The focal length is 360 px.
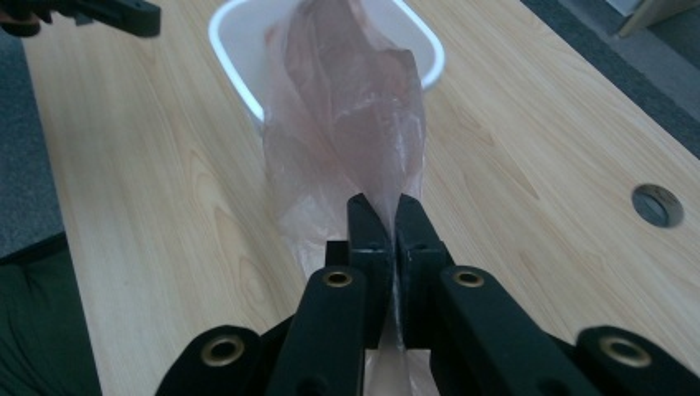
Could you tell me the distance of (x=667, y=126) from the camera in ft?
3.75

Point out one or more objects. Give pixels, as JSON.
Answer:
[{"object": "film", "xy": [347, 106]}]

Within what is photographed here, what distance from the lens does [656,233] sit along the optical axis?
34.3 cm

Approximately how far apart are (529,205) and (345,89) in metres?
0.28

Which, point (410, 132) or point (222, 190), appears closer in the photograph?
point (410, 132)

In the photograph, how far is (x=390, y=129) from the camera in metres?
0.13

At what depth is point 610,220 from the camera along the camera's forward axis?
347 mm

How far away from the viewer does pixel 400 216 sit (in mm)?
93

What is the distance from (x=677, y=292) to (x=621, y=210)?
0.08 m

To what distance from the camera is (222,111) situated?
1.277 feet

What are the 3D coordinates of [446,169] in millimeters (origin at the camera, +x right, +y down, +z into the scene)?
(99, -29, 366)

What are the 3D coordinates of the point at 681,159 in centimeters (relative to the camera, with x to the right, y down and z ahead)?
(35.6, -4.1, 38.2)

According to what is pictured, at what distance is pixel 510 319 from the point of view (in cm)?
5.8

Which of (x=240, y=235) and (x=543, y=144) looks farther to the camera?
(x=543, y=144)

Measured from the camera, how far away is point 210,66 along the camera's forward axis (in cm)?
41.7

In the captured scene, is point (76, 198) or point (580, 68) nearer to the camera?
point (76, 198)

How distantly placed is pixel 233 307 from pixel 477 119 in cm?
31.4

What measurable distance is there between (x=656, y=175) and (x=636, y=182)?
0.03 meters
